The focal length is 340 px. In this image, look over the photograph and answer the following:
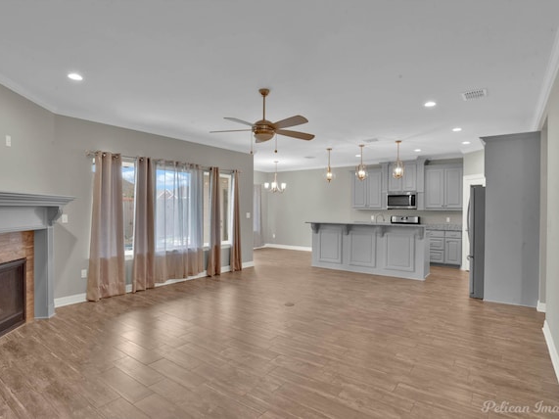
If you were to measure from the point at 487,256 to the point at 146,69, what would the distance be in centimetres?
514

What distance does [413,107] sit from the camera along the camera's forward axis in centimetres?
463

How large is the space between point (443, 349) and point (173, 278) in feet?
14.7

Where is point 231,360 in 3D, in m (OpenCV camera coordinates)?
(-0.44, 1.40, 3.15)

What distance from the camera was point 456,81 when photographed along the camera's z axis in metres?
3.75

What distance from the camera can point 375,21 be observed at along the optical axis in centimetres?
264

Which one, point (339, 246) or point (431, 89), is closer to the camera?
point (431, 89)

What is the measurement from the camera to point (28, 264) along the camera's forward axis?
13.8 ft

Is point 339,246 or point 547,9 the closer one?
point 547,9

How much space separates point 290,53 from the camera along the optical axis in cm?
313

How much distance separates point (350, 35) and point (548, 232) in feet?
9.21

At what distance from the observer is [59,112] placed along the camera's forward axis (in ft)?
15.4

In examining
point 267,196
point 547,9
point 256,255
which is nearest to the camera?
point 547,9

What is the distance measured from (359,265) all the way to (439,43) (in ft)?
16.4

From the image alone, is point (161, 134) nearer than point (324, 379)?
No

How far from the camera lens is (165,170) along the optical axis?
6.00 meters

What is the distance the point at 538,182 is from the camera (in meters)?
4.63

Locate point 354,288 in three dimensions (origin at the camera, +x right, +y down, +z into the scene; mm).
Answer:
(1289, 1348, 5834)

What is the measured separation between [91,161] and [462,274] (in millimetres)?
7251

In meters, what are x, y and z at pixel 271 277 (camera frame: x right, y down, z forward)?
(-0.15, 1.34, 6.70)

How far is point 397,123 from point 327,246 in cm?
320

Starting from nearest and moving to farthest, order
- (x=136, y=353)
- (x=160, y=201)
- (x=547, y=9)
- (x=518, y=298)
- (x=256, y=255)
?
(x=547, y=9), (x=136, y=353), (x=518, y=298), (x=160, y=201), (x=256, y=255)

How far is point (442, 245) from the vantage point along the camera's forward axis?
8.11 m
